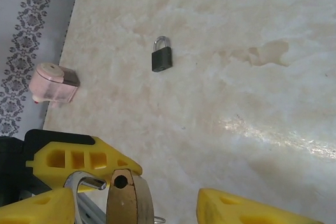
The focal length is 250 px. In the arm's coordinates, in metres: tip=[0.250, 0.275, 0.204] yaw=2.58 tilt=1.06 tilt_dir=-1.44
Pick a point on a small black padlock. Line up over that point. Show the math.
Small black padlock: pixel (161, 55)
Spot straight below the gripper: (301, 187)
Gap right in the image: about -0.141 m
Gap up in the image: about 0.177 m
Image right, in the arm's axes = (cos(yaw), sin(yaw)) = (cos(2.58), sin(2.58)) = (-0.846, 0.533)
Image up, in the arm's axes = (-sin(yaw), cos(yaw)) = (-0.533, -0.846)
Move = gap right * image right + gap up * image up = -0.141 * (-0.846, 0.533) + 0.177 * (-0.533, -0.846) = (0.025, -0.225) m
New position = tip + move = (0.250, 0.275) + (0.025, -0.225) = (0.275, 0.050) m
Distance to move = sqrt(0.025^2 + (-0.225)^2) = 0.226 m
Already lined up (within 0.02 m)? 0.226 >= 0.02, so no
